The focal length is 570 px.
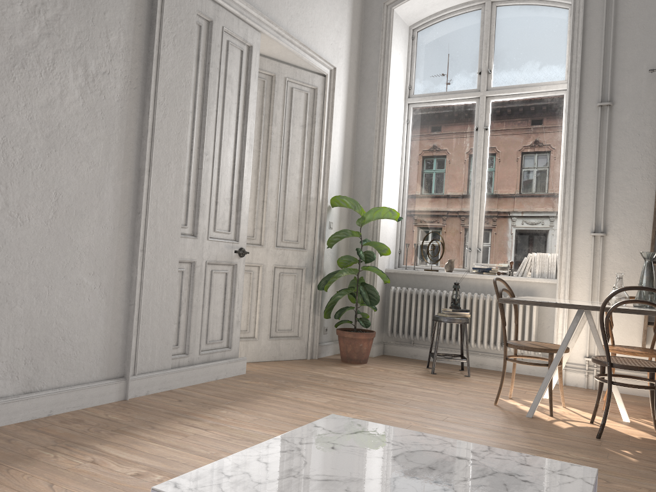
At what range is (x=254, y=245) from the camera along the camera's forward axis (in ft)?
17.0

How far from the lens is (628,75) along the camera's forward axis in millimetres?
4983

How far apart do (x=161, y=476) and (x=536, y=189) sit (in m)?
4.71

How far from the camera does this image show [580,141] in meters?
5.14

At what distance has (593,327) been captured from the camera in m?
3.97

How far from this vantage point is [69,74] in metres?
3.16

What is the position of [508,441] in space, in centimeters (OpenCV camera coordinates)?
(101, 107, 319)

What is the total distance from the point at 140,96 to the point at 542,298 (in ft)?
10.5

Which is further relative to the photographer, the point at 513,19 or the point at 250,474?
the point at 513,19

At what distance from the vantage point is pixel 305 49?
17.2 ft

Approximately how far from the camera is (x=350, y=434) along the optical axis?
176 cm

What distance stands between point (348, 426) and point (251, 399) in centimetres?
205

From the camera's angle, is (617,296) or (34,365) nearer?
(34,365)

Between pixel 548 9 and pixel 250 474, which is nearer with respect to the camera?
pixel 250 474

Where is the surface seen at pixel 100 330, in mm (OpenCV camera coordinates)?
(-1364, 476, 3412)

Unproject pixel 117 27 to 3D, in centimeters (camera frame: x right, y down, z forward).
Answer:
(-127, -135, 342)

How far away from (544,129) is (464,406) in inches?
126

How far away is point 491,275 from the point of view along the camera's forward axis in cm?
566

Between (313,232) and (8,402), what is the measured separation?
127 inches

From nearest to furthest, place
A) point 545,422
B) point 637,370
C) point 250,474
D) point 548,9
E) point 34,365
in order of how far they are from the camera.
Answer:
point 250,474 → point 34,365 → point 637,370 → point 545,422 → point 548,9

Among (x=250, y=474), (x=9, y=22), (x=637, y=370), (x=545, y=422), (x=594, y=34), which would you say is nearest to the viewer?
(x=250, y=474)

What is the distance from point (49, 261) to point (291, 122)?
9.52 feet

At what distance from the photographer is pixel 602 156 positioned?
505 centimetres
